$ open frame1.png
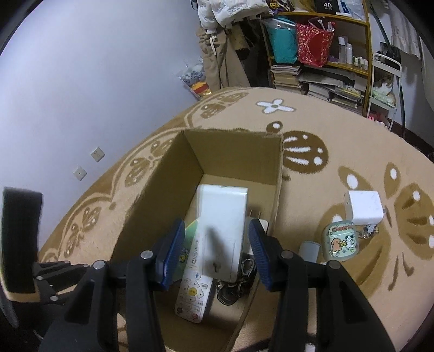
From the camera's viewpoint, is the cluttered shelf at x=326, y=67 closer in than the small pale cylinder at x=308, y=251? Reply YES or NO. NO
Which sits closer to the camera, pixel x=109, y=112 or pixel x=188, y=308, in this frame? pixel x=188, y=308
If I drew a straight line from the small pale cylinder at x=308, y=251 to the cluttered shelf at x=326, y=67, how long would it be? 105.8 cm
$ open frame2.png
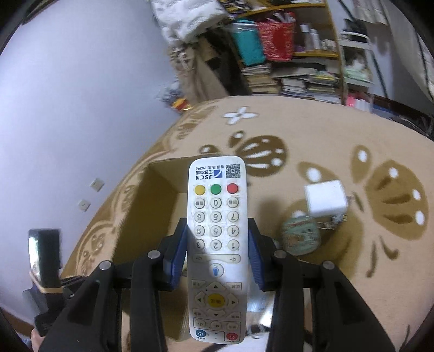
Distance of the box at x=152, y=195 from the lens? 28.3 cm
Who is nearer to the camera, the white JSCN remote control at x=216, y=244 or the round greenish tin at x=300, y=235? the white JSCN remote control
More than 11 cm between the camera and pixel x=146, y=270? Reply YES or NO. NO
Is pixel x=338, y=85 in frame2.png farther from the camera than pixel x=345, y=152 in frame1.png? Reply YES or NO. YES
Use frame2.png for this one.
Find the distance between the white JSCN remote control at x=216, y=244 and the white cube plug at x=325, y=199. 19.2 cm
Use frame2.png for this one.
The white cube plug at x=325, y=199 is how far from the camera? 20.7 cm
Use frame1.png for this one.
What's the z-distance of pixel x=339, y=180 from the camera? 22.7 cm
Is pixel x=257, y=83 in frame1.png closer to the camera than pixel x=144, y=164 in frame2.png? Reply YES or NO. NO
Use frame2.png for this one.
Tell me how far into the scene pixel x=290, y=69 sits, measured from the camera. 83.0 cm
